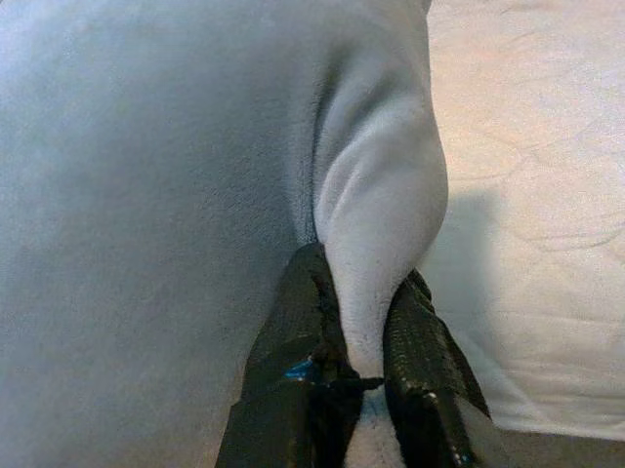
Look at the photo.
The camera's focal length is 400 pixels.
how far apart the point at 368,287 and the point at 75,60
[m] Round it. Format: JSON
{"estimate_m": 0.10}
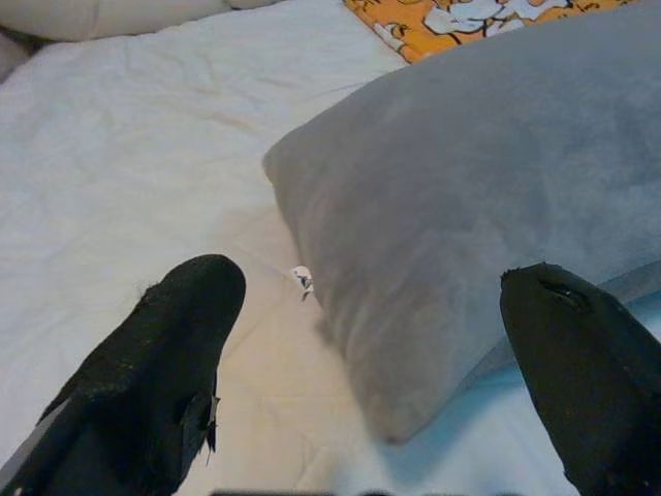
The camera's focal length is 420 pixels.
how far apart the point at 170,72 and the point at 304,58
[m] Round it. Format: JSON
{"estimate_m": 0.23}
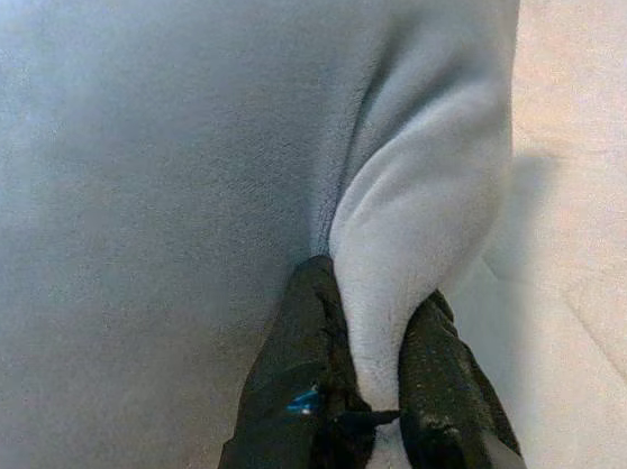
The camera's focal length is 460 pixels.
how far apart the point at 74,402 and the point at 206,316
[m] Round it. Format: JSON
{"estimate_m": 0.03}
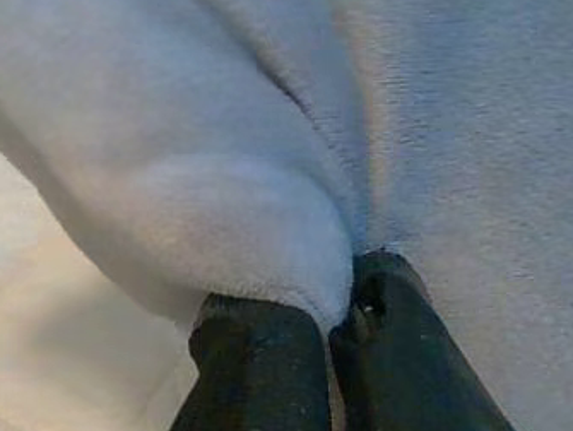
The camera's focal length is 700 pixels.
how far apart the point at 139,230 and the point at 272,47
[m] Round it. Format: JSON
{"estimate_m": 0.03}
